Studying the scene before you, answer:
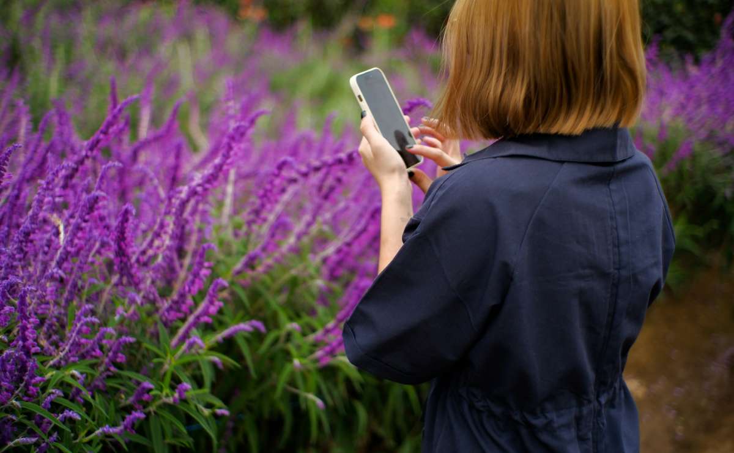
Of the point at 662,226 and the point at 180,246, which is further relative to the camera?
the point at 180,246

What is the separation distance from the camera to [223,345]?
243 cm

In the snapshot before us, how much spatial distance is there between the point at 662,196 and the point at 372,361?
0.87m

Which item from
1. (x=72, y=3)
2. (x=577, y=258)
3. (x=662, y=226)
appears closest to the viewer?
(x=577, y=258)

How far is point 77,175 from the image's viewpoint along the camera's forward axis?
1979 millimetres

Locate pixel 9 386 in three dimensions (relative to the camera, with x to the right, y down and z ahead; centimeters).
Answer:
(-86, 38, 147)

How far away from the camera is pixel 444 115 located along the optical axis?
5.01ft

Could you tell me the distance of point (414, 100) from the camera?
218 cm

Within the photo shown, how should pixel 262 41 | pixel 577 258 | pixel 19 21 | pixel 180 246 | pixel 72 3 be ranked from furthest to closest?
pixel 262 41 > pixel 72 3 > pixel 19 21 > pixel 180 246 > pixel 577 258

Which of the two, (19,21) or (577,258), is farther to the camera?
(19,21)

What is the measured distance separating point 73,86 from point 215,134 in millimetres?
1218

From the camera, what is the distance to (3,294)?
146 cm

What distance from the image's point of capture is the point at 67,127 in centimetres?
246

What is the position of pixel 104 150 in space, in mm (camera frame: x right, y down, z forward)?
(-1545, -448, 3582)

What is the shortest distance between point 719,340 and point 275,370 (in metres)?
2.49

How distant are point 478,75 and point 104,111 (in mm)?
3503

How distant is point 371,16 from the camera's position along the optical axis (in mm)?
9156

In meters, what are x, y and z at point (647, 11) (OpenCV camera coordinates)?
(2.22, -1.70, 4.81)

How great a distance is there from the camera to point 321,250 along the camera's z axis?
2936 mm

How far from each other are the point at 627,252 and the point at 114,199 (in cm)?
182

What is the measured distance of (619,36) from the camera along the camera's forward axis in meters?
1.30

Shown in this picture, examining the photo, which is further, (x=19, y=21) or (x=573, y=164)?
(x=19, y=21)

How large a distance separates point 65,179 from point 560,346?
153 cm
